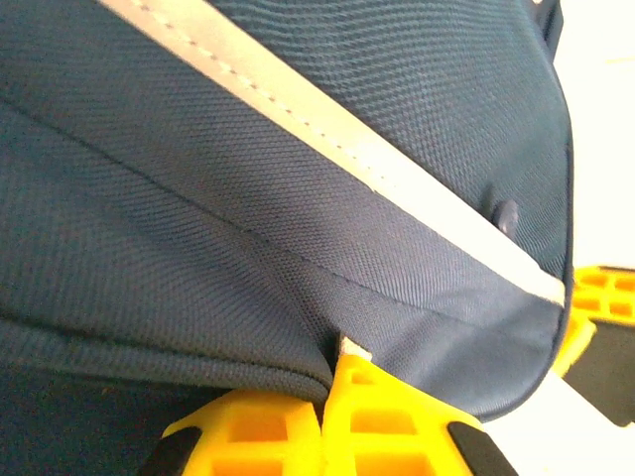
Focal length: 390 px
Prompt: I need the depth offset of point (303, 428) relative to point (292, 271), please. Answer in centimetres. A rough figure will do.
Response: roughly -3 centimetres

